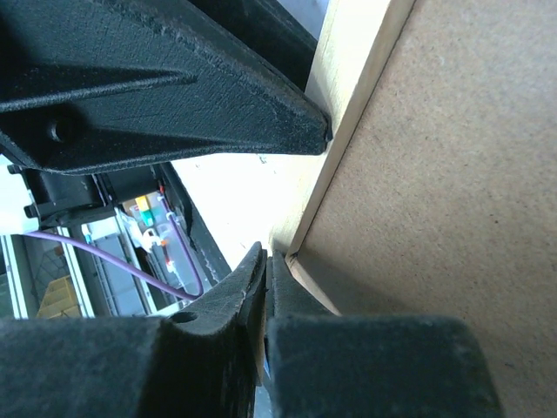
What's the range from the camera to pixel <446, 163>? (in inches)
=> 2.9
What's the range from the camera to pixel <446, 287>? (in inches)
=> 3.4
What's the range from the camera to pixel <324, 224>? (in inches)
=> 5.0
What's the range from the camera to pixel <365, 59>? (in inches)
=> 2.8
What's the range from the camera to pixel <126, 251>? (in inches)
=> 80.7
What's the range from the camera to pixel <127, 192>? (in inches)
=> 16.0
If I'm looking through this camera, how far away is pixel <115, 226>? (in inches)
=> 85.3
